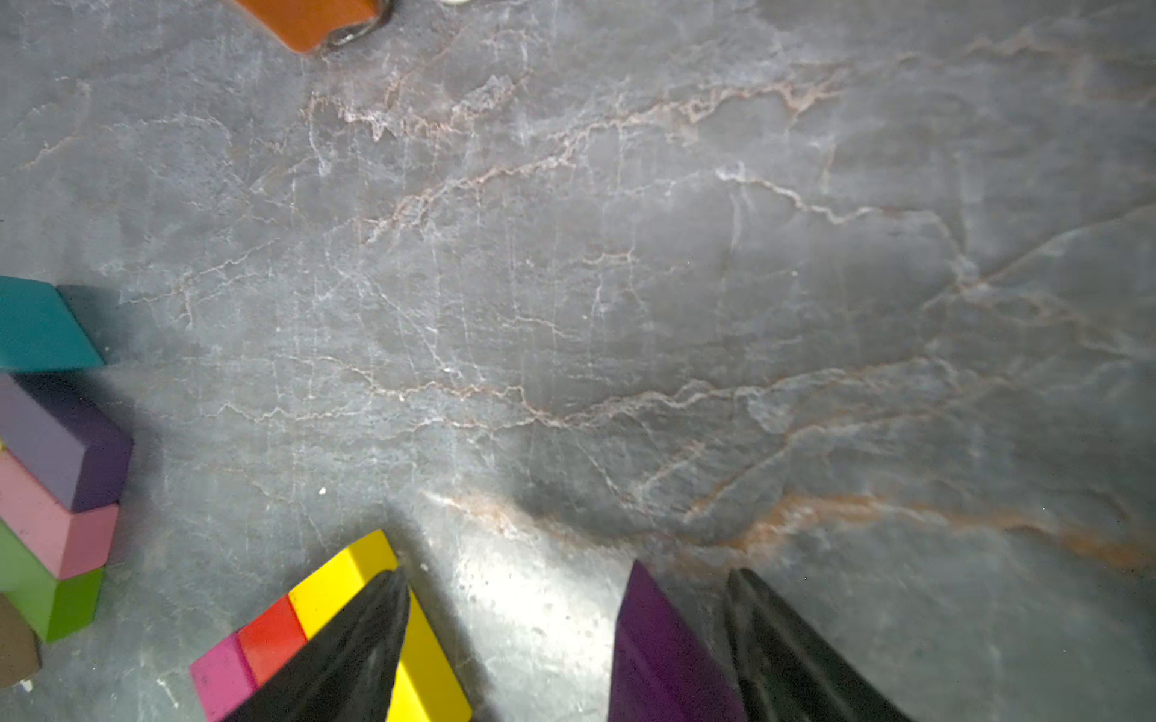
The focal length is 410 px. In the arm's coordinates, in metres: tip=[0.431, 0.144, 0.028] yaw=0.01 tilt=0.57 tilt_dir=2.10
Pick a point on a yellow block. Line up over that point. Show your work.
Yellow block: pixel (427, 690)
Going straight down, the gripper lands at: (589, 556)
Gap right in the image ≈ -0.045 m
Gap up in the image ≈ -0.039 m
Image right, in the arm's axes = (cos(yaw), sin(yaw)) = (cos(0.01), sin(0.01)) = (1.000, 0.010)
Image up, in the arm's axes = (-sin(yaw), cos(yaw)) = (-0.010, 1.000)
Move = gap right · image right + gap up · image up = -0.045 · (1.000, 0.010) + (-0.039) · (-0.010, 1.000) = (-0.045, -0.039) m
New position = tip + move = (0.431, 0.144) + (-0.045, -0.039) = (0.386, 0.105) m
Distance to move = √((-0.045)² + (-0.039)²) = 0.060 m
Lined up before moving (within 0.02 m)? 0.060 ≥ 0.02, so no
